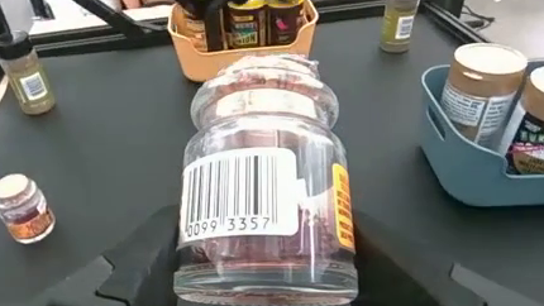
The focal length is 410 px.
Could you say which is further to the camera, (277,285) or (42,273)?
(42,273)

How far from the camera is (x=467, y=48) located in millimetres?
402

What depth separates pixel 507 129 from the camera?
39.1cm

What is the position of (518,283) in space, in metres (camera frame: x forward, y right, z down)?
(0.340, 0.192, 0.103)

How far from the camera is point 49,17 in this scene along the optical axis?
2.22 metres

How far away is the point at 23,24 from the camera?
8.310ft

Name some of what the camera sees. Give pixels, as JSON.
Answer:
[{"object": "clear jar", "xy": [263, 181]}]

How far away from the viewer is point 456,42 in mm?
663

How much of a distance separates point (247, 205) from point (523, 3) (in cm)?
362.3

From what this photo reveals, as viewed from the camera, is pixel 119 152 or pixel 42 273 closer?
pixel 42 273

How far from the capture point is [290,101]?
9.6 cm

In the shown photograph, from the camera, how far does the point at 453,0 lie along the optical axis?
0.78m

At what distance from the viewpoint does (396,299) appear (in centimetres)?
7.7

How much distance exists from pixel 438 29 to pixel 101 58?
0.56 m

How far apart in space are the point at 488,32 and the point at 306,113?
3036 millimetres

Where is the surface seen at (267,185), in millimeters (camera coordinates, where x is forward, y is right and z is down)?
(84, -1, 7)

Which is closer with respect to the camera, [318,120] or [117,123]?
[318,120]
